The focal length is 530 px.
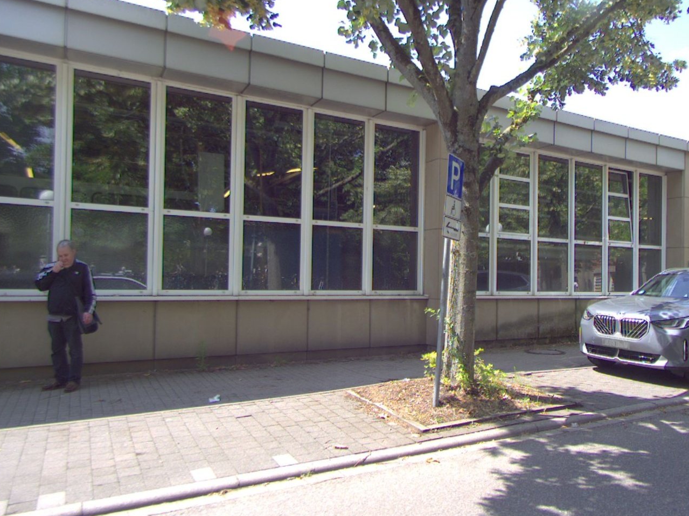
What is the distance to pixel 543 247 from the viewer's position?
39.9ft

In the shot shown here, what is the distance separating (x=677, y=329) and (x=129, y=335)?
25.0ft

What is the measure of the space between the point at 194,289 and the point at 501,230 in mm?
6273

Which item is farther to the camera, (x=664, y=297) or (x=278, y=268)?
(x=278, y=268)

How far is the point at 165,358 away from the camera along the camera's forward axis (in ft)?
26.0

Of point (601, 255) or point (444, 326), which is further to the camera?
point (601, 255)

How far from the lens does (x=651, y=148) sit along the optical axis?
12508 millimetres

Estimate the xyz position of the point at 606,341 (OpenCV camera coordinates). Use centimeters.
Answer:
(390, 120, 760)

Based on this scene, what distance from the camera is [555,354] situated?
9.42 meters

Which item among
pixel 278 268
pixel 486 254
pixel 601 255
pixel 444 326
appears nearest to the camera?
pixel 444 326

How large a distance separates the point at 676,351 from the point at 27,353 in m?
8.65

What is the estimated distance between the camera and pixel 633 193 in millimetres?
12876

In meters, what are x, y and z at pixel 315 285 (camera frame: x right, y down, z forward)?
(-0.53, 0.50, 9.99)

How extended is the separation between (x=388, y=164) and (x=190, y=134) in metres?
3.93

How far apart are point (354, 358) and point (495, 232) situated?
4147mm

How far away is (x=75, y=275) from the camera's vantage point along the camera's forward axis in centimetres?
668

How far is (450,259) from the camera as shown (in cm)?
603

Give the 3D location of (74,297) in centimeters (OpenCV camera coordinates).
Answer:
(-322, 46, 660)

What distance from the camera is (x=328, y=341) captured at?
896 centimetres

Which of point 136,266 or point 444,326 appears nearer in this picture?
point 444,326

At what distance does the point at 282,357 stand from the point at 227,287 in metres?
1.42

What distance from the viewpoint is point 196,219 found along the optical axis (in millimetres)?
9583

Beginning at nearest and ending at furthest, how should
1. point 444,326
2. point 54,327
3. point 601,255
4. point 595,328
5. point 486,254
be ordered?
1. point 444,326
2. point 54,327
3. point 595,328
4. point 486,254
5. point 601,255
